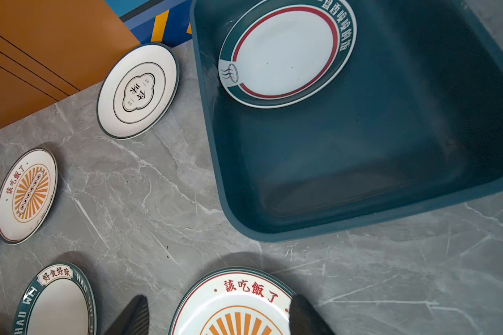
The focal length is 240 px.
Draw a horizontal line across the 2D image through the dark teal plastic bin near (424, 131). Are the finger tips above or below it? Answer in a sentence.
The finger tips appear below the dark teal plastic bin near (424, 131) in the 2D image.

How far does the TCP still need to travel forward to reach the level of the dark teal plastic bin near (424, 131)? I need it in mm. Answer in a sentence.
The gripper's remaining advance to be level with the dark teal plastic bin near (424, 131) is 180 mm.

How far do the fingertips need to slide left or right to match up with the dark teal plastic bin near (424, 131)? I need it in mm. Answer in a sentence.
The lateral offset of the dark teal plastic bin near (424, 131) from the gripper fingertips is 211 mm to the right.

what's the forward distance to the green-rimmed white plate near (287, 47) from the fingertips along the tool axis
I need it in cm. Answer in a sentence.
Along the tool axis, the green-rimmed white plate near (287, 47) sits beyond the tool tip by 30.7 cm.

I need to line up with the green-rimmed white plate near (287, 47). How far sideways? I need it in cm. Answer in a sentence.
To line the gripper up with the green-rimmed white plate near (287, 47), it needs to move 9.2 cm to the right.

